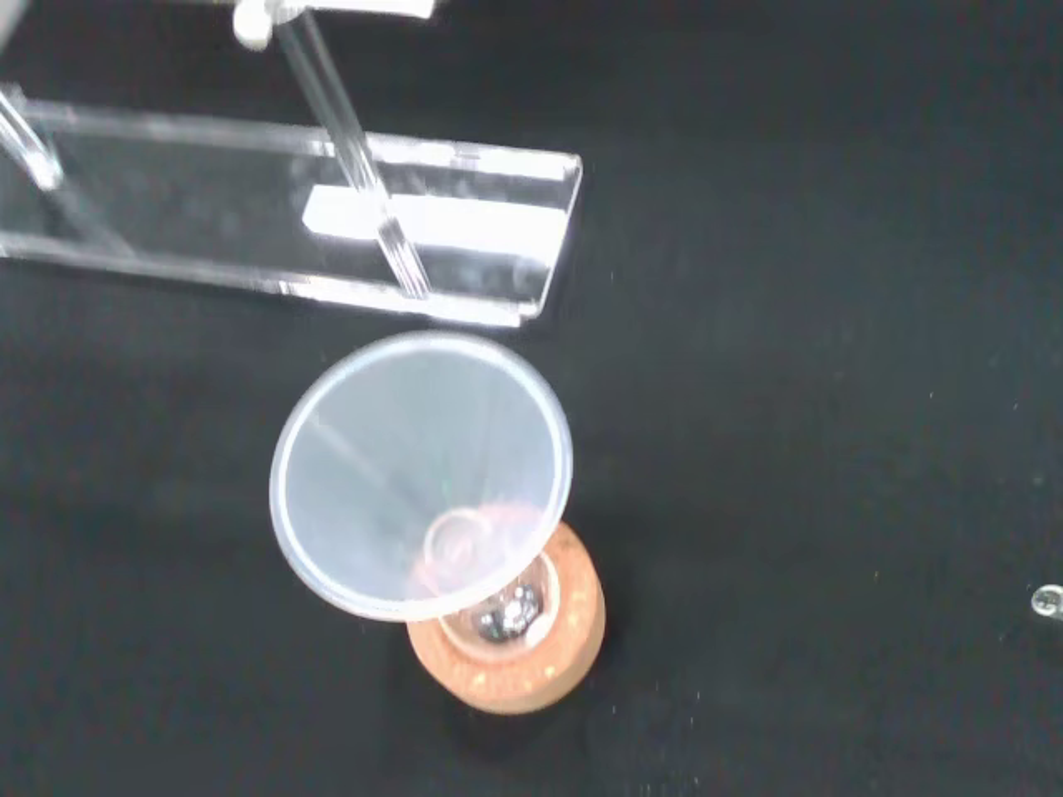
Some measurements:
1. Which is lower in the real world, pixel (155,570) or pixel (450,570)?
Pixel (155,570)
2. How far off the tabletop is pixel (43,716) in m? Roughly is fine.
Approximately 0.00 m
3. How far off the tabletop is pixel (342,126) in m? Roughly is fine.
Approximately 0.10 m
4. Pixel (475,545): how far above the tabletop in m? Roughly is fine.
Approximately 0.08 m
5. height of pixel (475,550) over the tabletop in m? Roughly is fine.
Approximately 0.08 m
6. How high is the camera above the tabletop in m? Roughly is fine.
Approximately 0.42 m
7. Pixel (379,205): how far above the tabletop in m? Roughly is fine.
Approximately 0.04 m
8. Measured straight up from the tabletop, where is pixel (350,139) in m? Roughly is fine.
Approximately 0.09 m
